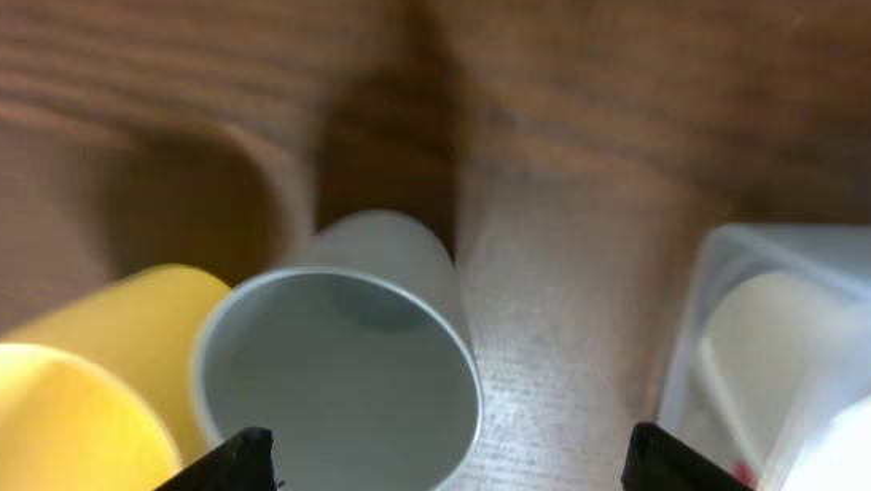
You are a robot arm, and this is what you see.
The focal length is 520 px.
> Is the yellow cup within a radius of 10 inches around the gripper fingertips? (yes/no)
yes
